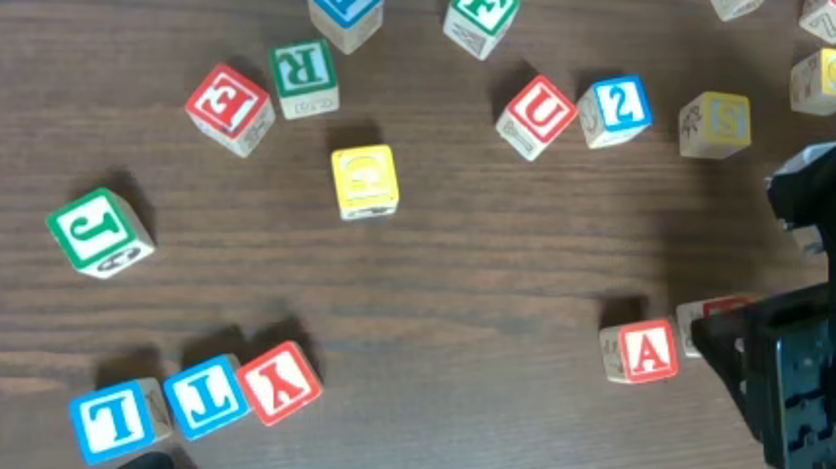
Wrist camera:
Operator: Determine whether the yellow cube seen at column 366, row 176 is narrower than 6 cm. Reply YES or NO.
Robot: YES
